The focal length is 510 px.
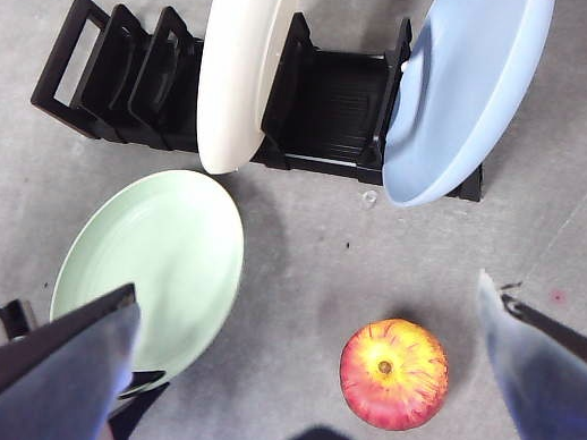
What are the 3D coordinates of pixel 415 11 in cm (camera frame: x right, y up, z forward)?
(11.3, 19.3, 46.3)

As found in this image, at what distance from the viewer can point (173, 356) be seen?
435 mm

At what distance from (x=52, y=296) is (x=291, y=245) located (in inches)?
9.60

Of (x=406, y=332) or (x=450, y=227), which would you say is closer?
(x=406, y=332)

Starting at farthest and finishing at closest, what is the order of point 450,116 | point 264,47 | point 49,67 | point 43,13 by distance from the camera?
1. point 43,13
2. point 49,67
3. point 450,116
4. point 264,47

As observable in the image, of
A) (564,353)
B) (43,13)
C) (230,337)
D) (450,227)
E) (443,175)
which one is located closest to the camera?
(564,353)

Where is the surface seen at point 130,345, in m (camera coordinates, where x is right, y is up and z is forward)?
(-0.039, -0.030, 0.126)

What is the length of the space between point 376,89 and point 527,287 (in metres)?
0.204

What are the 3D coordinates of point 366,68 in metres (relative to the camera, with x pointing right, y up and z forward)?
(0.065, 0.136, 0.451)

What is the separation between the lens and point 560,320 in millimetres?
357

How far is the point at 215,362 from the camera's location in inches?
17.01

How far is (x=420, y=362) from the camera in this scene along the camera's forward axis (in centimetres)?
32.0

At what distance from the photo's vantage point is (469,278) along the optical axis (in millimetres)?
384

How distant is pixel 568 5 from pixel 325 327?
334mm

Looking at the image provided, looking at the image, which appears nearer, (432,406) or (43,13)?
(432,406)

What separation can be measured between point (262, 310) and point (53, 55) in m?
0.314

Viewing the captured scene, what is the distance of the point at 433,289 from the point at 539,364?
0.294m

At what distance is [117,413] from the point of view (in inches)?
14.39

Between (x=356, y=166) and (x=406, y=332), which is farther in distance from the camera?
(x=356, y=166)

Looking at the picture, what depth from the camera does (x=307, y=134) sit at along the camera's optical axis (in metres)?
0.451

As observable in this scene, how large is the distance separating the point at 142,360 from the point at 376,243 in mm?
224

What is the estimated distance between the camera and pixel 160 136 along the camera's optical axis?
19.16 inches

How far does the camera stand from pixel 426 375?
1.042 feet
